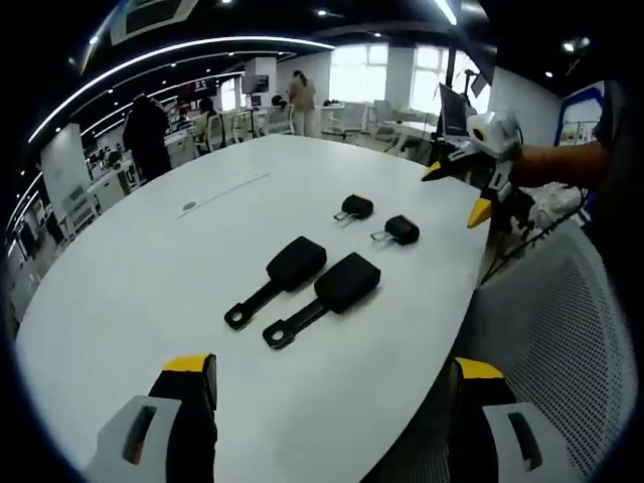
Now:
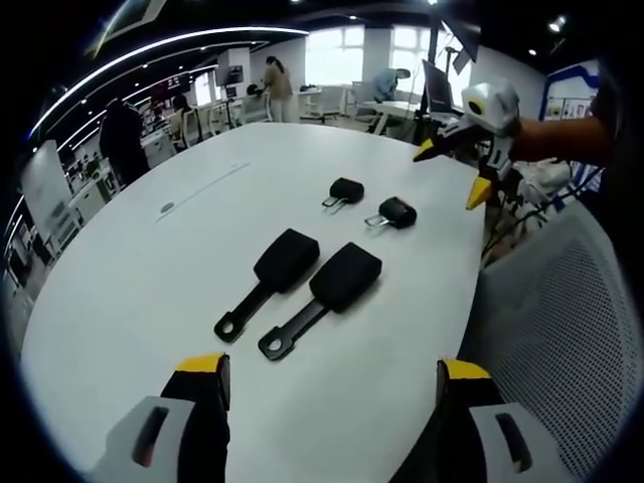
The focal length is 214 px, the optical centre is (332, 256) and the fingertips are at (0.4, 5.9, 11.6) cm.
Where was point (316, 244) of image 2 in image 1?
[324, 251]
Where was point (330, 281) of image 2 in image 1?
[333, 284]
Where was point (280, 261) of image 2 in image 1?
[290, 263]
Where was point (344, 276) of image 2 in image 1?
[346, 281]
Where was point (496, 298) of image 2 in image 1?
[489, 310]
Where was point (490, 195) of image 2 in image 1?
[491, 215]
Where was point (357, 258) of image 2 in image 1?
[359, 266]
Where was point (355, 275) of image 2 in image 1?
[356, 281]
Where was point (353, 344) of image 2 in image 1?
[350, 341]
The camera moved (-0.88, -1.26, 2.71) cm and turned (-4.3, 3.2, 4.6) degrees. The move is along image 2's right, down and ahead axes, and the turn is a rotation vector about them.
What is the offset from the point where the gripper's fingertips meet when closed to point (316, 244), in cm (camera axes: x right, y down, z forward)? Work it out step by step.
In image 1: (324, 251)
Lens distortion: small
Without the rotation = (324, 251) rotated by (4.3, -3.2, -4.6) degrees = (311, 236)
Parallax in y = 236 - 244 = -8 px, too small to triangulate
Depth ≈ 26.5 cm
Right of the camera = (x - centre x) × depth / focal length = (316 - 332) × 26.5 / 214 = -2.0 cm
Down from the camera = (y - centre y) × depth / focal length = (244 - 256) × 26.5 / 214 = -1.5 cm
Offset = (right, down, depth) - fingertips = (-2.0, -1.5, 26.5) - (0.4, 5.9, 11.6) = (-2.4, -7.4, 14.9) cm
Between the fingers? no
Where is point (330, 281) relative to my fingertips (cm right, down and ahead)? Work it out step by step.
In image 1: (333, 284)
Lens distortion: small
Without the rotation = (333, 284) rotated by (4.3, -3.2, -4.6) degrees = (323, 268)
Parallax in y = 268 - 281 = -13 px
Pixels from centre = 268 - 256 = 12 px
Depth = (focal length × move down - pixels from centre × move ahead) / parallax = (214 × (-1.26) - 12 × 2.71) / (-13) = (-269.64 - 32.52) / (-13) = -302.16 / (-13) = 23.2 cm
Right of the camera = (x - centre x) × depth / focal length = (330 - 332) × 23.2 / 214 = -0.2 cm
Down from the camera = (y - centre y) × depth / focal length = (281 - 256) × 23.2 / 214 = 2.7 cm
Offset = (right, down, depth) - fingertips = (-0.2, 2.7, 23.2) - (0.4, 5.9, 11.6) = (-0.6, -3.2, 11.6) cm
Between the fingers? no
